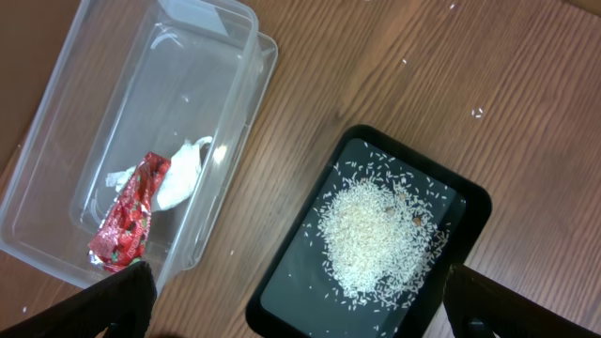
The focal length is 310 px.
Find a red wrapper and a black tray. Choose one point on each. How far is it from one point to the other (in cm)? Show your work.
Red wrapper: at (117, 244), depth ≈ 32.5 cm
Black tray: at (291, 311), depth ≈ 38.2 cm
Offset across the image ≈ 21.0 cm
Depth offset = 38.2 - 32.5 = 5.7 cm
Total distance = √(offset across the image² + depth offset²) = √(21.0² + 5.7²) = 21.8 cm
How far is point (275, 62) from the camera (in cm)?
39.6
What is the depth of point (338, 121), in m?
0.39
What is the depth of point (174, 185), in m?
0.36
